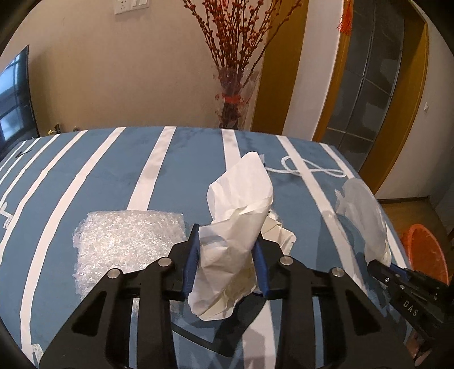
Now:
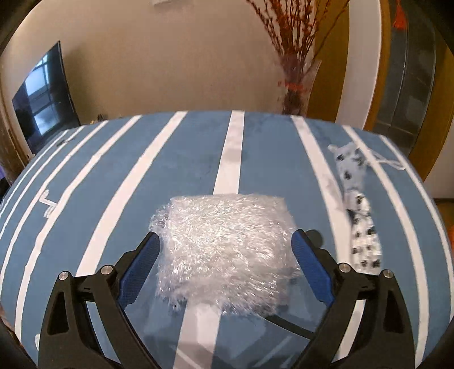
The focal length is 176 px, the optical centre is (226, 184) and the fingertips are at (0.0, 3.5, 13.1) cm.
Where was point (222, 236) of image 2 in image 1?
[116, 247]
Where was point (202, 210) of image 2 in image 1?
[106, 224]
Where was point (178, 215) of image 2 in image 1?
[89, 228]
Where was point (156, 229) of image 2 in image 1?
[77, 239]
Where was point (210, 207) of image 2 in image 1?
[111, 222]
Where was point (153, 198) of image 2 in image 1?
[81, 213]
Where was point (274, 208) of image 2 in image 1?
[162, 224]
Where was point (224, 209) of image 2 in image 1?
[121, 224]
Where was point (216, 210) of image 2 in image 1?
[115, 225]
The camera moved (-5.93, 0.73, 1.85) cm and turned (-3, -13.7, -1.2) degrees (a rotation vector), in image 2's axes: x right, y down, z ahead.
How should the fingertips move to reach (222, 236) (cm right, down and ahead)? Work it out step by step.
In image 1: (116, 247)
Lens distortion: too large to triangulate
Depth ≈ 12.0 cm
Right of the camera ≈ -0.3 cm
Down from the camera ≈ 3.7 cm
Offset = (right, down, depth) - fingertips = (-0.3, 3.7, 12.0) - (0.0, 3.5, 13.1) = (-0.3, 0.2, -1.1) cm
Between the fingers? yes
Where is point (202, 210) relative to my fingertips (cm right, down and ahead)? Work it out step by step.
In image 1: (106, 224)
Lens distortion: too large to triangulate
Depth ≈ 13.8 cm
Right of the camera = (x - centre x) · depth / focal length = (202 - 226) · 13.8 / 176 = -1.9 cm
Down from the camera = (y - centre y) · depth / focal length = (210 - 184) · 13.8 / 176 = 2.0 cm
Offset = (right, down, depth) - fingertips = (-1.9, 2.0, 13.8) - (0.0, 3.5, 13.1) = (-1.9, -1.5, 0.7) cm
Between the fingers? maybe
